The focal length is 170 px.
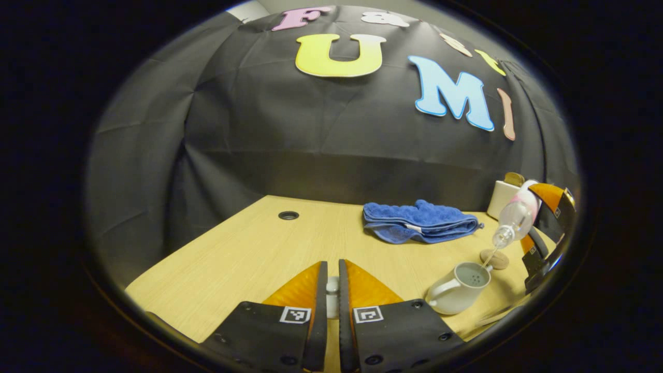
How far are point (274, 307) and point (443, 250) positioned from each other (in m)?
0.382

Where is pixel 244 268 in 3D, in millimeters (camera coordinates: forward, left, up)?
(208, 138, -139)

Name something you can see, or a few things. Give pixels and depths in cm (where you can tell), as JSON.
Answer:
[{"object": "wooden table", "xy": [244, 259], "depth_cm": 22.9}, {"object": "open white ceramic teapot", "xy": [458, 290]}]

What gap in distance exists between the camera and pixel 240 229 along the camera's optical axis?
1.069 ft

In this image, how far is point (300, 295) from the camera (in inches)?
3.20

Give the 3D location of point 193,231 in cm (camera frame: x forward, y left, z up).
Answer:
(53.7, 62.6, -20.9)

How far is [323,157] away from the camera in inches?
20.36

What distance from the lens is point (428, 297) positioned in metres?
0.149

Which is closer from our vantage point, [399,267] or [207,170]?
[399,267]

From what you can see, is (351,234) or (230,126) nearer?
(351,234)

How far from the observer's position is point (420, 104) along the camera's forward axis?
1.426 ft

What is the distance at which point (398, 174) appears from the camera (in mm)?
512

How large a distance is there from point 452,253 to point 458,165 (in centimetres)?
37.4

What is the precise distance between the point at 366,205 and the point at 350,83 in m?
0.454

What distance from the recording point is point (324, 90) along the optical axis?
1.497 feet

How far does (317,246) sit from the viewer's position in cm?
31.2

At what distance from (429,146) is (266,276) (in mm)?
591

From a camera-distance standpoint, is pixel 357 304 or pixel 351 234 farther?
pixel 351 234
